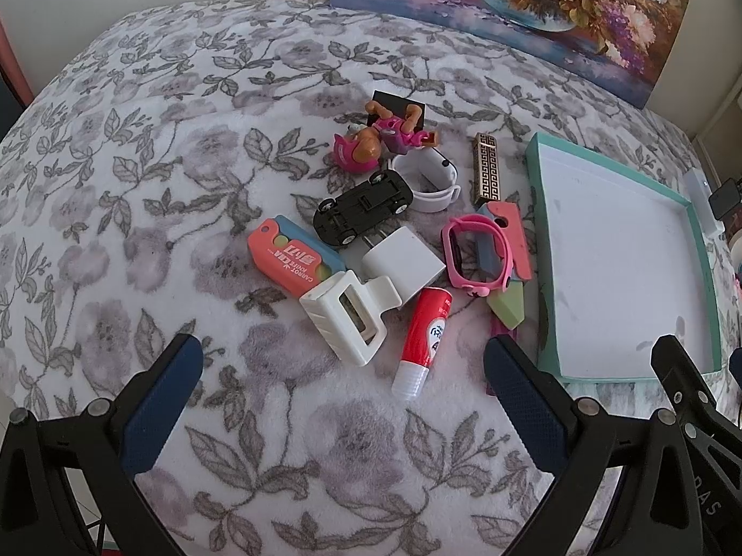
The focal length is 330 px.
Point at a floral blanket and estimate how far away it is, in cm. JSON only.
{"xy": [96, 239], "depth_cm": 24.5}
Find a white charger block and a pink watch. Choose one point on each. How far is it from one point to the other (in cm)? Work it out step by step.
White charger block: pixel (401, 258), depth ≈ 21.7 cm
Pink watch: pixel (473, 222), depth ≈ 23.0 cm
Gap across the image ≈ 6.3 cm
Depth gap = 23.0 - 21.7 = 1.3 cm
Straight-line distance = sqrt(gap across the image^2 + depth gap^2) = sqrt(6.3^2 + 1.3^2) = 6.4 cm
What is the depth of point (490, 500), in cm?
16.0
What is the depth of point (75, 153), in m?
0.30
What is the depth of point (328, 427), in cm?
18.9
